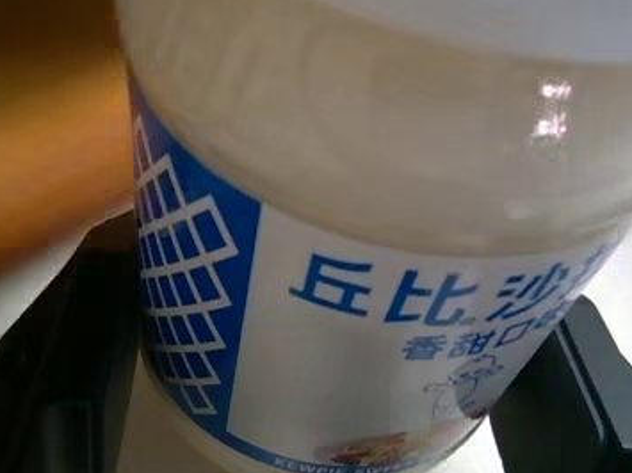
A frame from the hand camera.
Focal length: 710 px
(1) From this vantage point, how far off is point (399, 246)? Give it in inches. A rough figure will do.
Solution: 2
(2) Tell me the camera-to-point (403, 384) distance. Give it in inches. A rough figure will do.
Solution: 3
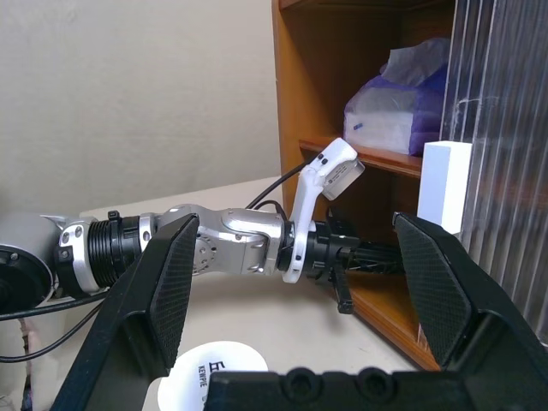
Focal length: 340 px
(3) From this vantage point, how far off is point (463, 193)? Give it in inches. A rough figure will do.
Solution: 7
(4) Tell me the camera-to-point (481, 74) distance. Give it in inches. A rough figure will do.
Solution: 7
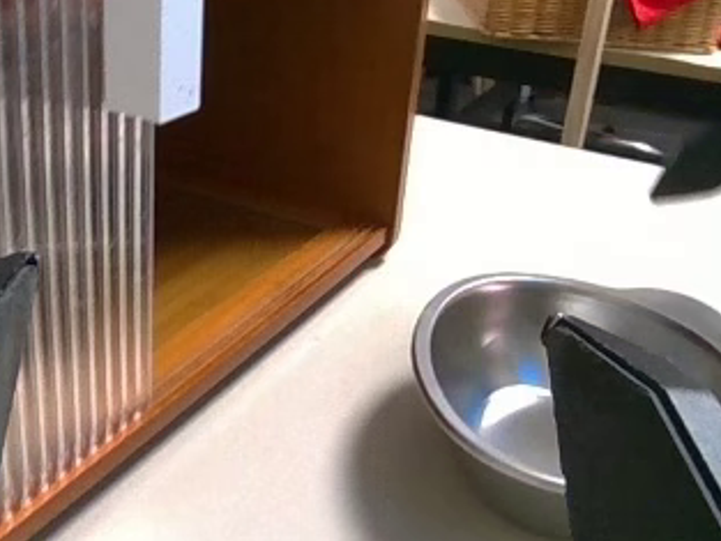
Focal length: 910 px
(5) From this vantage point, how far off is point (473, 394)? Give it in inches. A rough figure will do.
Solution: 15
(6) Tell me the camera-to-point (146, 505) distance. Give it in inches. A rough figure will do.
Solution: 12
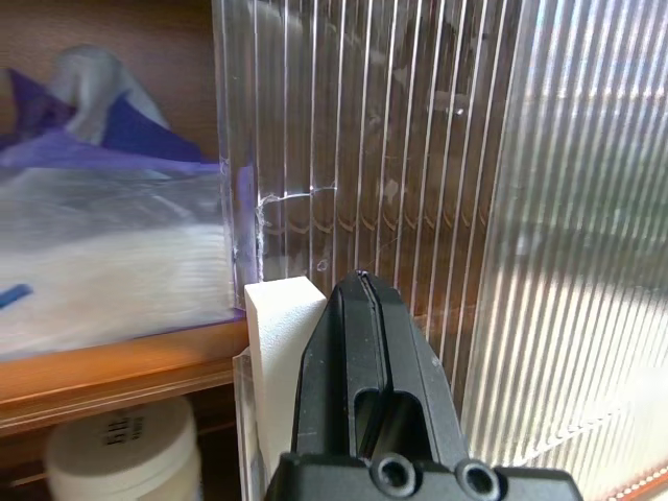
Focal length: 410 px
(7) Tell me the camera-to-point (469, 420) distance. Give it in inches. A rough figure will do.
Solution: 8
